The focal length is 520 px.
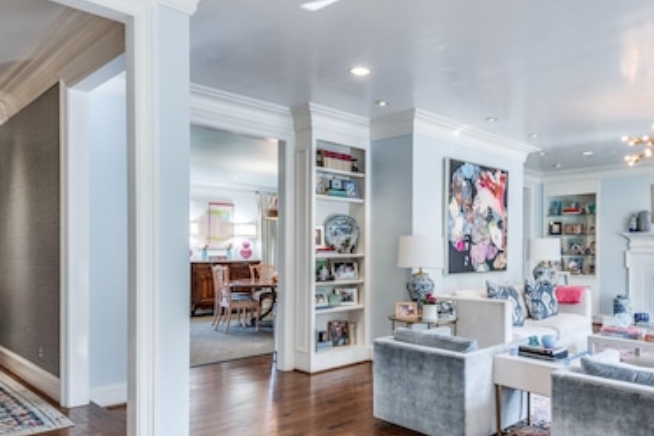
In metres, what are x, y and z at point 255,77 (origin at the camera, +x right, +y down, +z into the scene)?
(-0.56, -1.14, 4.50)

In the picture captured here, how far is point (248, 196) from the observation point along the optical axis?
11.6 metres

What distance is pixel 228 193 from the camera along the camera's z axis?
11376 millimetres

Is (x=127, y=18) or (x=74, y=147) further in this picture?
(x=74, y=147)

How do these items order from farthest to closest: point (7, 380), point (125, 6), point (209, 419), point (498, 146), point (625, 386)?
1. point (498, 146)
2. point (7, 380)
3. point (209, 419)
4. point (125, 6)
5. point (625, 386)

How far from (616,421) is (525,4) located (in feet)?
7.64

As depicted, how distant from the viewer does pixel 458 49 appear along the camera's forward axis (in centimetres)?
367

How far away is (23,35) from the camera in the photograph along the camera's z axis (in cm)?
391

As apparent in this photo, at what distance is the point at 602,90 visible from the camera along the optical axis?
436 centimetres

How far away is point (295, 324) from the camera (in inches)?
214

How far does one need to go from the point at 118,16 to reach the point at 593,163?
24.1 ft

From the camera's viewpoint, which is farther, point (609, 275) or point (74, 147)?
point (609, 275)

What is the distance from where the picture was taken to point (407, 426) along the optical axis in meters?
3.44

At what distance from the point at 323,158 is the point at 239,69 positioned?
5.12 feet

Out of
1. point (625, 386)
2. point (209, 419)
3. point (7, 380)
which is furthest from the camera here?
point (7, 380)

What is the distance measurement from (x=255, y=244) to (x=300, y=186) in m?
6.32

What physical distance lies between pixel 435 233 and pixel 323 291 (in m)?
1.39

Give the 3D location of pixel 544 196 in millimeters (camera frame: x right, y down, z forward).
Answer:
(4035, -387, 9166)

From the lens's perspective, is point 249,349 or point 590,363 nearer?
point 590,363

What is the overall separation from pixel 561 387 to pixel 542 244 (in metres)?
4.41

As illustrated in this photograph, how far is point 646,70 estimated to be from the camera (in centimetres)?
386

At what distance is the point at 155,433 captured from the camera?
270 cm

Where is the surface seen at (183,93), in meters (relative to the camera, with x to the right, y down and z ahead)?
(-0.73, -0.64, 2.91)
